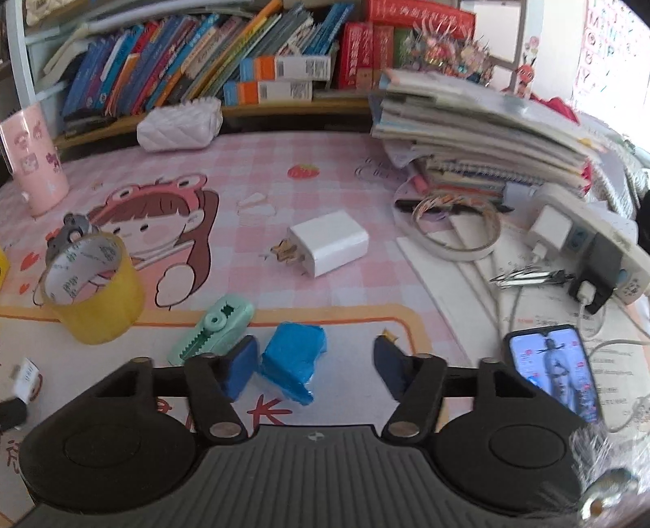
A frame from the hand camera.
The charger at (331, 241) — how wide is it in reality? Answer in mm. About 55 mm, judging by the image.
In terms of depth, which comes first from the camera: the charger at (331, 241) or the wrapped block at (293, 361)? The wrapped block, I think.
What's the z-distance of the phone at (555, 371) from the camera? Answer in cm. The phone at (555, 371) sits about 15.4 cm away.
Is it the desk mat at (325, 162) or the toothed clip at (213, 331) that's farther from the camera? It would be the desk mat.
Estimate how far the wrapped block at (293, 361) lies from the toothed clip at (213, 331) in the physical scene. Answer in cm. roughly 5.9 cm
